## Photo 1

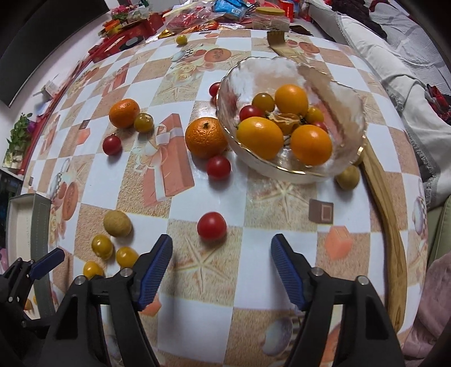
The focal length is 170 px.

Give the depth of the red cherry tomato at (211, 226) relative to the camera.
around 0.120 m
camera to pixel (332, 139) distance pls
around 0.141 m
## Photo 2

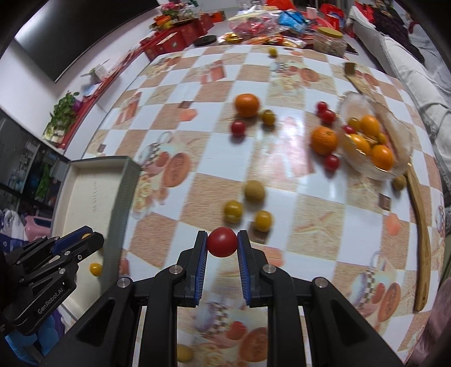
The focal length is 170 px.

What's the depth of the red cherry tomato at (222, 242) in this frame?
around 0.113 m
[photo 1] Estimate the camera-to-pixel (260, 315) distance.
around 0.111 m
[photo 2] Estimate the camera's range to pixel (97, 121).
around 1.215 m
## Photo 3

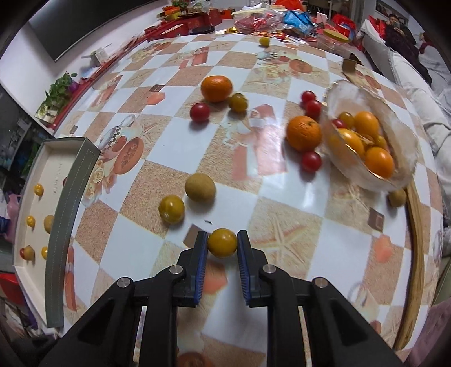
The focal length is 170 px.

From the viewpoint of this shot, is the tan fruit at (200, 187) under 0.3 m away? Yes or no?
yes
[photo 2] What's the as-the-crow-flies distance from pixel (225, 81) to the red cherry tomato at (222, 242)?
around 0.297 m
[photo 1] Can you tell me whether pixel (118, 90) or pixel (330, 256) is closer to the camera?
pixel (330, 256)
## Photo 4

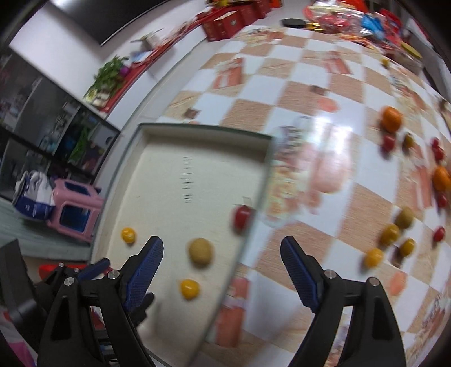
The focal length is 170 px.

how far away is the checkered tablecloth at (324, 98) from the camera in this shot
around 0.190 m
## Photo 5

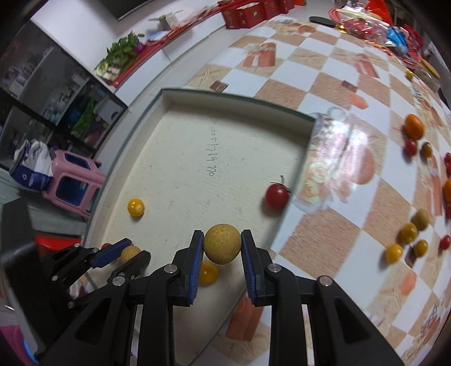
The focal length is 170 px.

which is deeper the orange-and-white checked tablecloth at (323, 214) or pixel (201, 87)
pixel (201, 87)
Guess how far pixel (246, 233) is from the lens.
around 0.110 m
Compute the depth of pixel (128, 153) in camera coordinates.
around 0.211 m
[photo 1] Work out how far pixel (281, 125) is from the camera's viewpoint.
around 0.129 m
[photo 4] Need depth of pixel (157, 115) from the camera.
around 1.210 m
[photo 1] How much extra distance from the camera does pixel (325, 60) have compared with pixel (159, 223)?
around 0.045 m
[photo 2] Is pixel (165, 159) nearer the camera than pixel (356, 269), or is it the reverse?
pixel (356, 269)
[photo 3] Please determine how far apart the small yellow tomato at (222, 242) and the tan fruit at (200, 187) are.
around 0.049 m
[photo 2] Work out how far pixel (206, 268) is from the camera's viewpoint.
around 0.180 m
